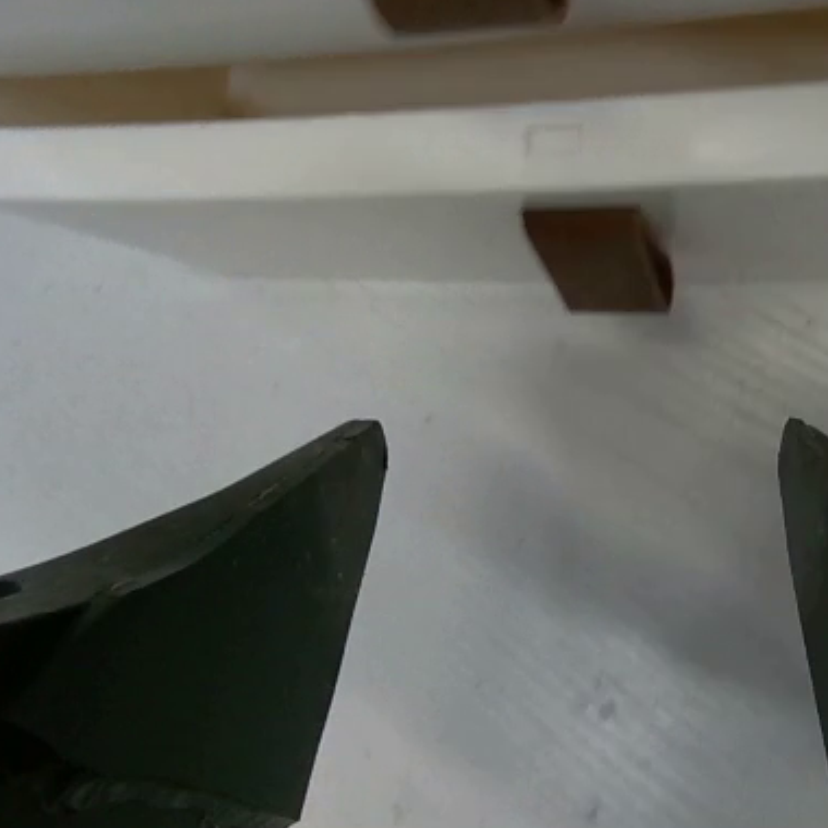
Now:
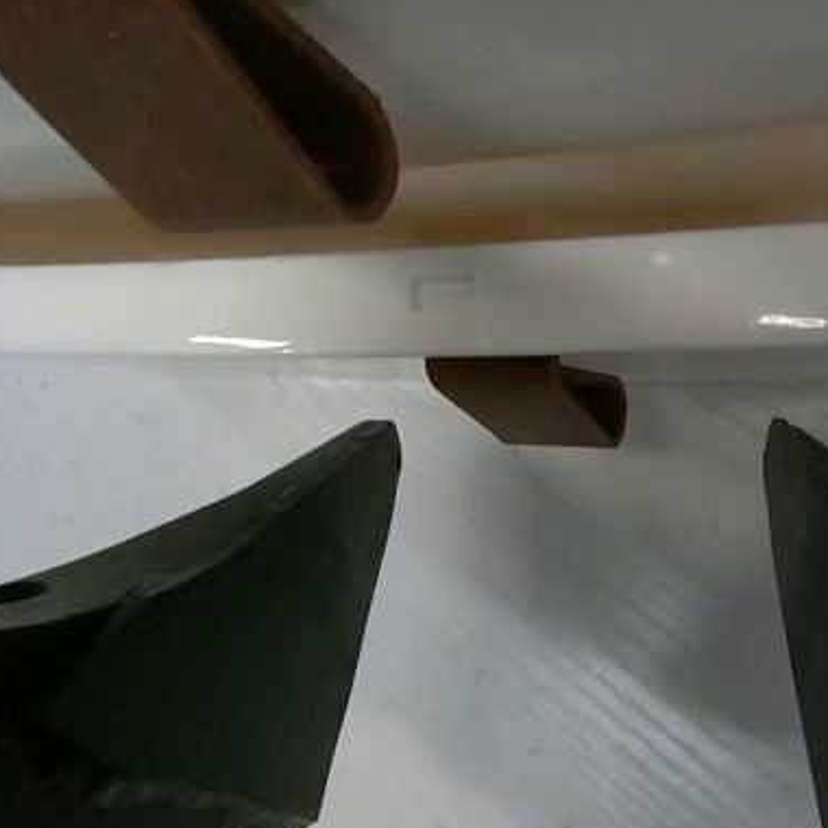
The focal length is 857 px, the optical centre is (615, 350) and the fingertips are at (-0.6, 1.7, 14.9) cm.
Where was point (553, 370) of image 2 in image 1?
[636, 218]
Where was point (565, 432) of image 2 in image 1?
[625, 293]
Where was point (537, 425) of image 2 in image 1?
[603, 287]
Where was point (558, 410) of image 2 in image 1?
[628, 266]
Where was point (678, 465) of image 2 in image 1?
[707, 355]
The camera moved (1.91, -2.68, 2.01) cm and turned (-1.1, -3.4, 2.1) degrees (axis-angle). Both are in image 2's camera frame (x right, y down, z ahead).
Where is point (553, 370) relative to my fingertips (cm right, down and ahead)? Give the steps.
Match in image 1: (636, 218)
Lens distortion: small
Without the rotation = (636, 218) rotated by (1.1, 3.4, -2.1) degrees = (682, 199)
Disparity in y = 199 - 370 = -171 px
Pixels from centre = 199 - 350 = -151 px
Depth = (focal length · move down - pixels from centre · move ahead) / disparity = (857 · (-2.68) - (-151) · 2.01) / (-171) = (-2296.76 - (-303.51)) / (-171) = -1993.25 / (-171) = 11.7 cm
Right of the camera = (x - centre x) · depth / focal length = (553 - 615) · 11.7 / 857 = -0.8 cm
Down from the camera = (y - centre y) · depth / focal length = (370 - 350) · 11.7 / 857 = 0.3 cm
Offset = (right, down, depth) - fingertips = (-0.8, 0.3, 11.7) - (-0.6, 1.7, 14.9) = (-0.2, -1.4, -3.2) cm
Between the fingers? no
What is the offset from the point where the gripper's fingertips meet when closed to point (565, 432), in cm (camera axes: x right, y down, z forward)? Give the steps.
Match in image 1: (625, 293)
Lens distortion: small
Without the rotation = (625, 293) rotated by (1.1, 3.4, -2.1) degrees = (674, 275)
Disparity in y = 275 - 432 = -157 px
Pixels from centre = 275 - 350 = -75 px
Depth = (focal length · move down - pixels from centre · move ahead) / disparity = (857 · (-2.68) - (-75) · 2.01) / (-157) = (-2296.76 - (-150.75)) / (-157) = -2146.01 / (-157) = 13.7 cm
Right of the camera = (x - centre x) · depth / focal length = (565 - 615) · 13.7 / 857 = -0.8 cm
Down from the camera = (y - centre y) · depth / focal length = (432 - 350) · 13.7 / 857 = 1.3 cm
Offset = (right, down, depth) - fingertips = (-0.8, 1.3, 13.7) - (-0.6, 1.7, 14.9) = (-0.2, -0.4, -1.2) cm
Between the fingers? maybe
